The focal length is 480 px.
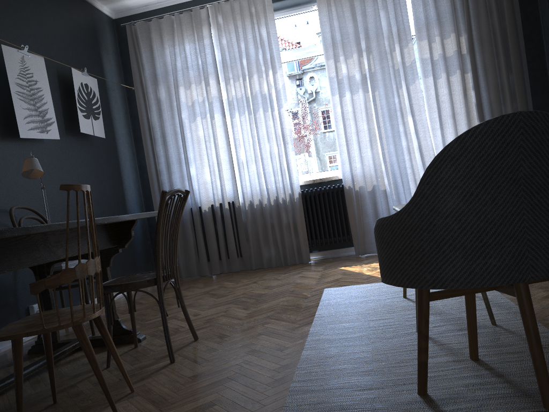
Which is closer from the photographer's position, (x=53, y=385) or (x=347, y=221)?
(x=53, y=385)

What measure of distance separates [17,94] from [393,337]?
3058 mm

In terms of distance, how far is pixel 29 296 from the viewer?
337 centimetres

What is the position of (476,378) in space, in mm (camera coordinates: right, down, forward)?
(662, 539, 1556)

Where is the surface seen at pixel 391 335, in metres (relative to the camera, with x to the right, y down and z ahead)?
(0.52, 0.55, 2.14)

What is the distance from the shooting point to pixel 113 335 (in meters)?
2.75

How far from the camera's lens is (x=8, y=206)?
3297 millimetres

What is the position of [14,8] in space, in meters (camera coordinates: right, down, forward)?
(-2.01, -1.59, 3.67)

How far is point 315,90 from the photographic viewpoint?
5.15 meters

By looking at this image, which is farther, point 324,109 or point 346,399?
point 324,109

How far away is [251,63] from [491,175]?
3954 mm

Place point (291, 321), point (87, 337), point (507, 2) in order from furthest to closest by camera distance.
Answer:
point (507, 2) > point (291, 321) > point (87, 337)

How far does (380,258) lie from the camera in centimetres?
154

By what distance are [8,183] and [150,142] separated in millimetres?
1922

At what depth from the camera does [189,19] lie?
4955mm

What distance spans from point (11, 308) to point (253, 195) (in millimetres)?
2440

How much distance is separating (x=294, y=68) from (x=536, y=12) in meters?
2.39

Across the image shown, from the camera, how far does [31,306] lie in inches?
131

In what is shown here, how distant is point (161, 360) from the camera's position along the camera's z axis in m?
2.30

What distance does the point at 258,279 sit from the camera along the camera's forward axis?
4.31 metres

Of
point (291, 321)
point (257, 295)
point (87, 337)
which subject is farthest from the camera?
point (257, 295)

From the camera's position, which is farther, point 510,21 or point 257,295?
point 510,21

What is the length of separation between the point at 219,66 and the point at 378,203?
2157mm
